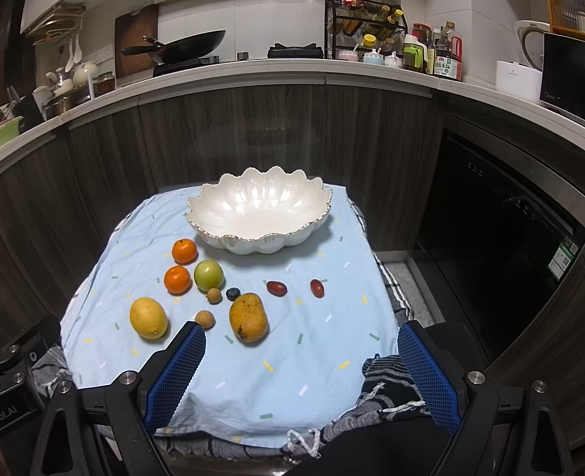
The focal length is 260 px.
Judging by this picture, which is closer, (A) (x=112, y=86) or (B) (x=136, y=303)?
(B) (x=136, y=303)

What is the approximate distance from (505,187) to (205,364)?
0.720 meters

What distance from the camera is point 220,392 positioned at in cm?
25.2

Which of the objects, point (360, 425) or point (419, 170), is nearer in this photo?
point (360, 425)

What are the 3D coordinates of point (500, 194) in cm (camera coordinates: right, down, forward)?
(52.2, -11.9, 49.0)

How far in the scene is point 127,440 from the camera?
3.9 cm

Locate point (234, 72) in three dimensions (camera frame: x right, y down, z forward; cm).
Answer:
(-16.7, -47.2, 61.2)

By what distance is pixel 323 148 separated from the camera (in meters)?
0.793

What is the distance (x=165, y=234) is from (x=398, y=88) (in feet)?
2.544

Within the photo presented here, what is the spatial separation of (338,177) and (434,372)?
835 millimetres

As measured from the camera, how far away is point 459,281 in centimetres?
69.7

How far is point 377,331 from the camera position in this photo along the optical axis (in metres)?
0.318

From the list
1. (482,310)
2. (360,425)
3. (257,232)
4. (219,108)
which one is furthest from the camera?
(219,108)

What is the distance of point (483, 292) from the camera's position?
22.71 inches

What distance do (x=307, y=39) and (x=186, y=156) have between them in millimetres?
852

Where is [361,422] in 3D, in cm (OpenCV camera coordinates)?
(6.0, 16.3, 18.0)

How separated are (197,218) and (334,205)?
30.0cm

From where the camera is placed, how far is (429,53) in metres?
0.745

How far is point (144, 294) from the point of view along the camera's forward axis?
0.376 m

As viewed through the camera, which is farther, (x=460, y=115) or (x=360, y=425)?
(x=460, y=115)

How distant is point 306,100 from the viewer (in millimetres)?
696

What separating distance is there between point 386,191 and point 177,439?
36.66 inches

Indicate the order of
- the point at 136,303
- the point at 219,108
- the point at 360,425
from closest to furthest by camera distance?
the point at 360,425 < the point at 136,303 < the point at 219,108
